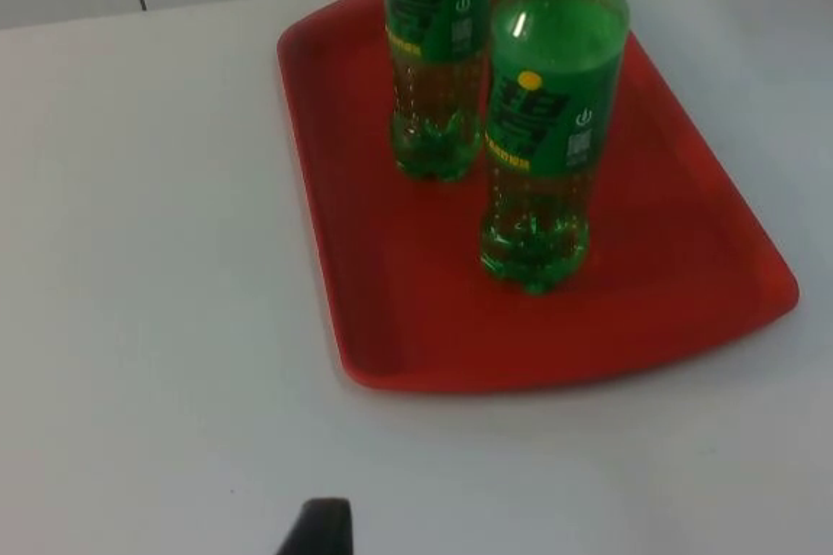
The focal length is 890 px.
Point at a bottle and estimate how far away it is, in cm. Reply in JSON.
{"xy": [561, 22], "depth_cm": 38.3}
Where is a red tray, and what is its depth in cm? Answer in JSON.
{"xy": [683, 276], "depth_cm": 51.5}
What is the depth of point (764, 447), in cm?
44.5
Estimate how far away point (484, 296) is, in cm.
51.1
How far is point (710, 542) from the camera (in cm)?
41.4
